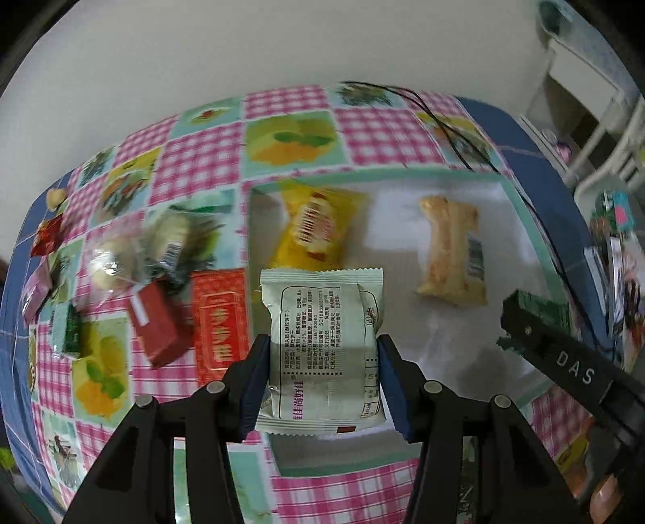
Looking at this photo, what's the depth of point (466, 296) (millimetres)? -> approx. 170 millimetres
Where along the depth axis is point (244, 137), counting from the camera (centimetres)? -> approx. 26.8 centimetres
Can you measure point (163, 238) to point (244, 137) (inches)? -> approx. 6.5 inches
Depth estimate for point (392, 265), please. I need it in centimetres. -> approx. 20.5 centimetres
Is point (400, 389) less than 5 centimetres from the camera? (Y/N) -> N
